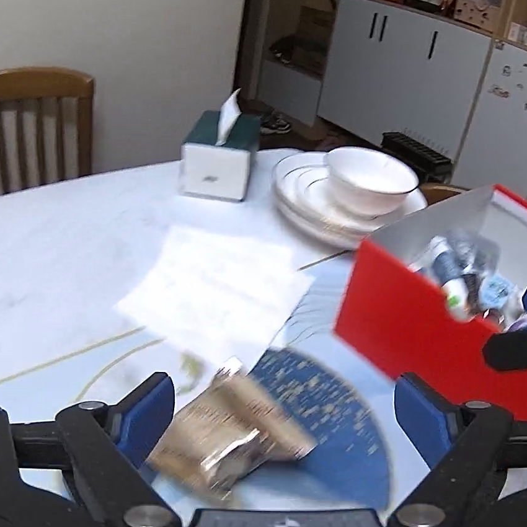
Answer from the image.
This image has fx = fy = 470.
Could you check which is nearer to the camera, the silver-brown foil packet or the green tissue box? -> the silver-brown foil packet
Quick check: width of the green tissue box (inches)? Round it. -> 4in
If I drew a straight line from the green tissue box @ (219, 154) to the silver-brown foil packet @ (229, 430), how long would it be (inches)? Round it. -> 15in
